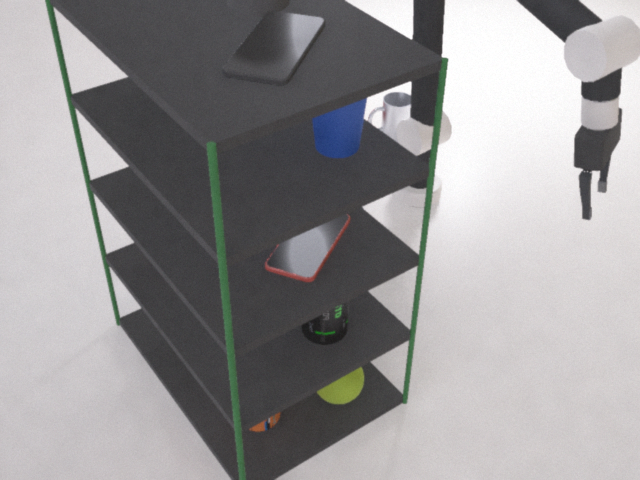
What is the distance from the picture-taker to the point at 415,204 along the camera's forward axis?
1673mm

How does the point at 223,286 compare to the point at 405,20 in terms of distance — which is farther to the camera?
the point at 405,20

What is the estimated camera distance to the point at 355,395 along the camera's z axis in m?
1.253

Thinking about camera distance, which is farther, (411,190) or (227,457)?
(411,190)

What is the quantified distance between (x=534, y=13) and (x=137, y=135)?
0.614 meters

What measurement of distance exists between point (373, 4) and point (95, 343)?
4.769 feet

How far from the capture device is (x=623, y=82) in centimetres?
208.1

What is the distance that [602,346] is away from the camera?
1.394 meters

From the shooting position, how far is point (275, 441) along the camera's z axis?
122.6cm

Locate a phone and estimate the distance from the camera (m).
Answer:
(307, 251), 1.096 m

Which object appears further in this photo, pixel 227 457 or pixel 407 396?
pixel 407 396

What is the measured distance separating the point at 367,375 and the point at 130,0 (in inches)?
26.66

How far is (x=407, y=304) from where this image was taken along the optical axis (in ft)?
4.815

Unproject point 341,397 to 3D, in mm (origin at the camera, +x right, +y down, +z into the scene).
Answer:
(33, 239, 1242)

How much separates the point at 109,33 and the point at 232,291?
34.7 centimetres

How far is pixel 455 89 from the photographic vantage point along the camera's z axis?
2.048 meters

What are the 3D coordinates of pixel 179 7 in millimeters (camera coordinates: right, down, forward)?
(-172, -285, 1005)

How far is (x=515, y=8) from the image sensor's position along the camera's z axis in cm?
240.8
